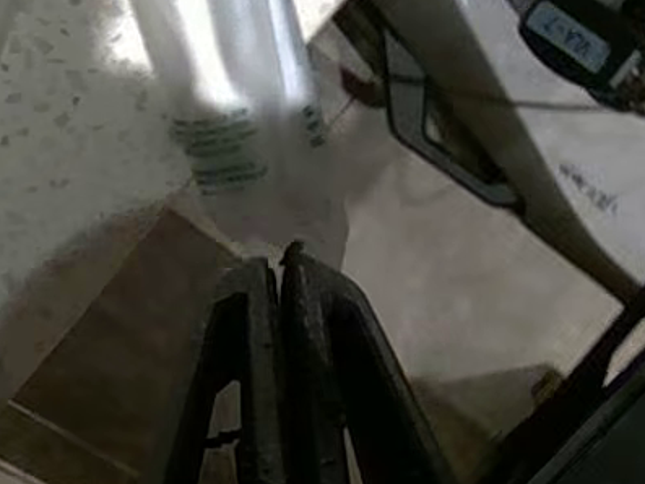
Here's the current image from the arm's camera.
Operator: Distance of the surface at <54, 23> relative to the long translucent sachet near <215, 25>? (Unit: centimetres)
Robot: 3.2 cm
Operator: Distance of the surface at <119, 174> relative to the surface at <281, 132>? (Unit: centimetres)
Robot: 3.6 cm
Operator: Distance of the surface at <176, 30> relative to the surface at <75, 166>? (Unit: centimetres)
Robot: 3.7 cm
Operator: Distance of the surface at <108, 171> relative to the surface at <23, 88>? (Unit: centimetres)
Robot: 2.4 cm
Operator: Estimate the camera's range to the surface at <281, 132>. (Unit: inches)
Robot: 8.4 in
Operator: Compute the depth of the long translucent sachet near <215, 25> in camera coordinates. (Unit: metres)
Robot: 0.205 m
